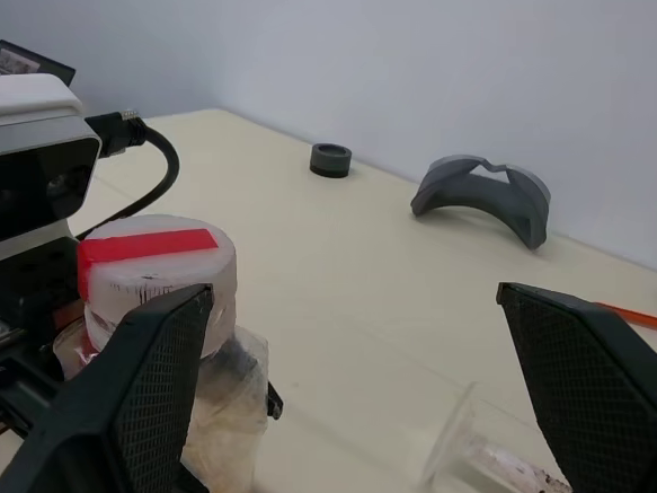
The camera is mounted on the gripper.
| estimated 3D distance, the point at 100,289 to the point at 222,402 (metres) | 0.05 |
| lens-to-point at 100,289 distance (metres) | 0.12 |
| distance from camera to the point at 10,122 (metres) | 0.12 |
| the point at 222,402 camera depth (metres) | 0.14 |
